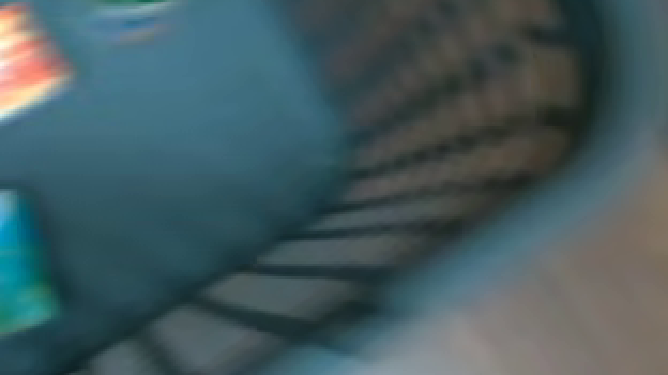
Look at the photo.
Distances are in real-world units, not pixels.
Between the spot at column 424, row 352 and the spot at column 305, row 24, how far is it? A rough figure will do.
Close to 24 centimetres.

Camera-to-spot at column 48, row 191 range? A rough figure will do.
Maybe 42 centimetres.

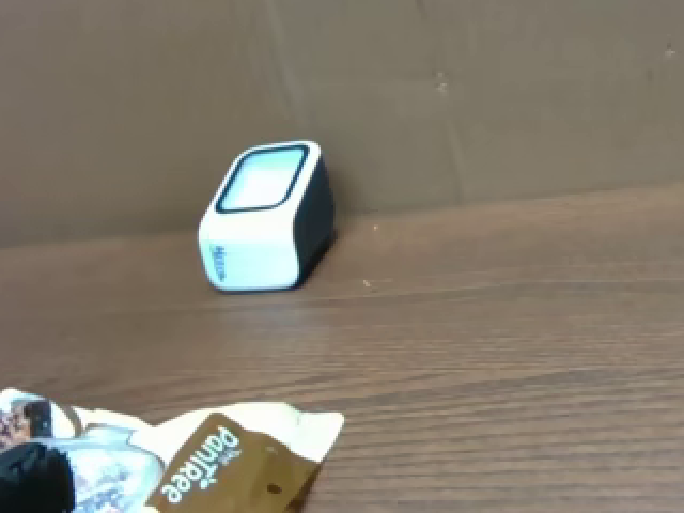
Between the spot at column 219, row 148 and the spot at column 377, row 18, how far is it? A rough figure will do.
Close to 23 centimetres.

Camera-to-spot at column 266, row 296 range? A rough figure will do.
Maybe 59 centimetres.

